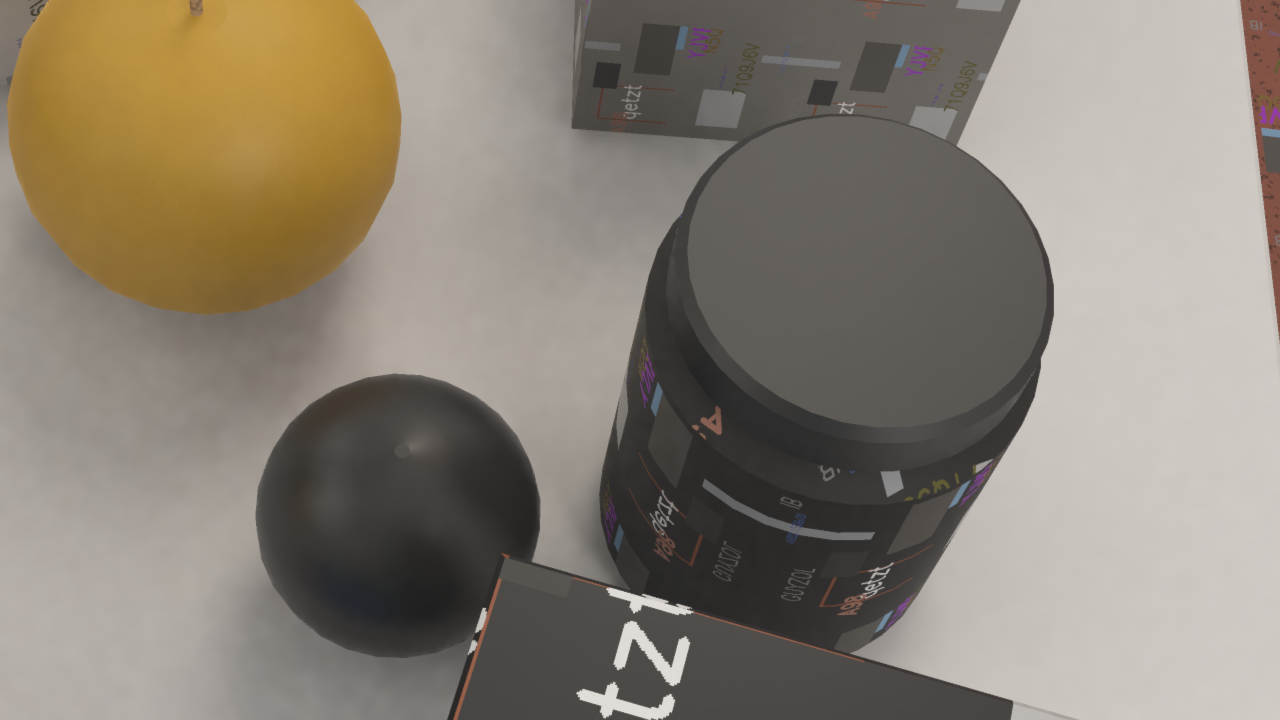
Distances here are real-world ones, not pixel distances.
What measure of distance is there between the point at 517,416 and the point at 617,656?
20.0 cm

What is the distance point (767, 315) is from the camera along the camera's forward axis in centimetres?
35.6

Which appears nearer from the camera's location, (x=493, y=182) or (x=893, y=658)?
(x=893, y=658)

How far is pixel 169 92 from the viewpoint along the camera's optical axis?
1.322 feet

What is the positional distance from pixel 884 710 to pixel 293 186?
19.7 cm

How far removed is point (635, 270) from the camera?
483 millimetres

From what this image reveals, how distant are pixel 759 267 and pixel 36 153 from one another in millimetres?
154

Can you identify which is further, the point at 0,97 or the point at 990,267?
the point at 0,97

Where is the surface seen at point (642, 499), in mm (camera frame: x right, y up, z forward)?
(0, -27, 405)

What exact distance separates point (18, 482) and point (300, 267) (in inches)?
3.03

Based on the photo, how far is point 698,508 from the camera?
0.385 m

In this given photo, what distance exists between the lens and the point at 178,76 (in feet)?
1.324

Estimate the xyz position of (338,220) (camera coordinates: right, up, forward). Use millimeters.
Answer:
(-62, 29, 426)

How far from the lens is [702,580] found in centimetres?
40.6

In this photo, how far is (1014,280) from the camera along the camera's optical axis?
0.366 m

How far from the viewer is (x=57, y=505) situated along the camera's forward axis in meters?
0.436
